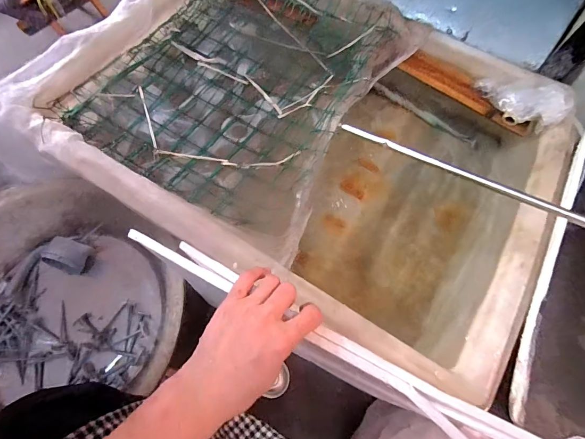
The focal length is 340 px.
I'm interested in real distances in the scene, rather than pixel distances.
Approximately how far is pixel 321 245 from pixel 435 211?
0.31 meters

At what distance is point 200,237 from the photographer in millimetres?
643

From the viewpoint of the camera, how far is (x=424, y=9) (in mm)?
900

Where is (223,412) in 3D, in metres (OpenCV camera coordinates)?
(-0.054, 0.148, 0.272)

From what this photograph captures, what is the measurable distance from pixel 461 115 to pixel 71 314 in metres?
1.08

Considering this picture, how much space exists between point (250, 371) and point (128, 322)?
64.2cm

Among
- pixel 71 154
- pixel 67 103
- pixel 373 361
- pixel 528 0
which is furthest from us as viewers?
pixel 528 0

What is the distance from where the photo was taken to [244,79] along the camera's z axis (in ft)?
2.79

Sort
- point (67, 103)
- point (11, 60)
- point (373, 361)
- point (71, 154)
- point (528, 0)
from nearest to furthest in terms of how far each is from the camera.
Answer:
point (373, 361) → point (71, 154) → point (67, 103) → point (528, 0) → point (11, 60)

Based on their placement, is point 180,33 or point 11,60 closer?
point 180,33

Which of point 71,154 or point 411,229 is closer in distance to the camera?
point 71,154

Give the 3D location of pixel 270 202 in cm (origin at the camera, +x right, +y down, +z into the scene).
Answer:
(-4.7, -3.6, 69.8)

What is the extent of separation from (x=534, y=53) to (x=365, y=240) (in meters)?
0.63

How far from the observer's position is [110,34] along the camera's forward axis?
0.78 metres

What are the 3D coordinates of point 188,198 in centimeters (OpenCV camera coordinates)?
(-21.8, -4.4, 70.4)

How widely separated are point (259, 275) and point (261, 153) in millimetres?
476

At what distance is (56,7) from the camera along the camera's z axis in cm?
92.3

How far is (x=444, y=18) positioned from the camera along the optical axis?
89.5 centimetres

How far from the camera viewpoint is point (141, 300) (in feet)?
2.71

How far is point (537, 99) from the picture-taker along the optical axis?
0.81m

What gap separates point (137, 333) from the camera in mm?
797

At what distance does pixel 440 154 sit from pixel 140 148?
77.4cm
